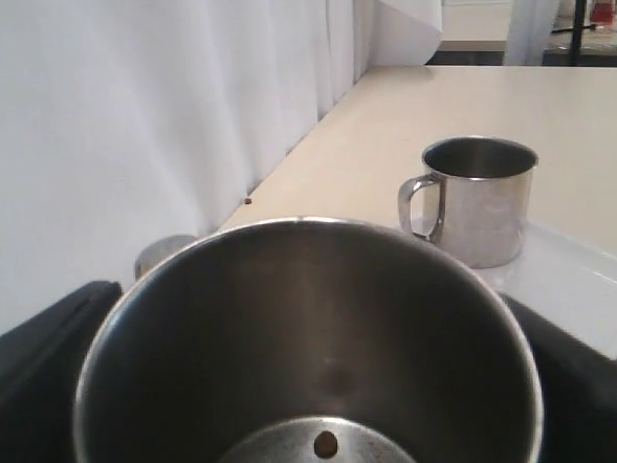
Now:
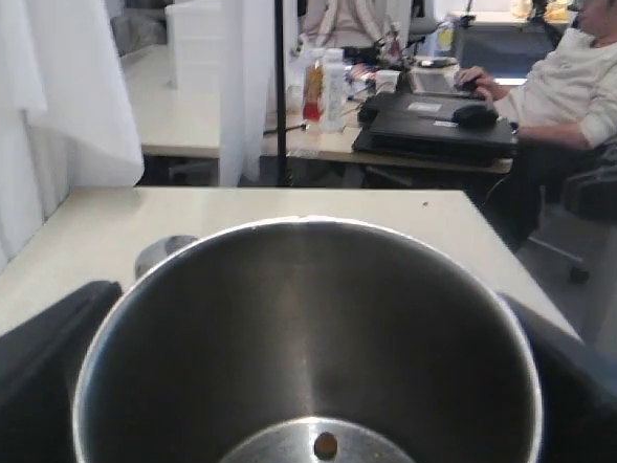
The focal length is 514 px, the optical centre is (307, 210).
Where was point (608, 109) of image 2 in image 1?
out of view
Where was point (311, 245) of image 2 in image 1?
moved
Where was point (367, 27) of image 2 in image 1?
out of view
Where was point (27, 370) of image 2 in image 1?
on the gripper
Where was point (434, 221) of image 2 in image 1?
out of view
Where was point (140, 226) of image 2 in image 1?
[438, 90]
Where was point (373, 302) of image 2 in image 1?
moved
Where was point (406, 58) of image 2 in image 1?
out of view
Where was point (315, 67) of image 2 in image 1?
out of view
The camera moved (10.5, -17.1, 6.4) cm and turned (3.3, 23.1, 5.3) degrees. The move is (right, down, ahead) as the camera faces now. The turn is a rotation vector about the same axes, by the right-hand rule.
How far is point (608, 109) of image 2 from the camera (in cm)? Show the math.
In image 1: out of view, so can't triangulate
Estimated depth ≈ 135.9 cm
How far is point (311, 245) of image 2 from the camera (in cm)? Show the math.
In image 1: it moved, so can't triangulate
Estimated depth ≈ 11.6 cm
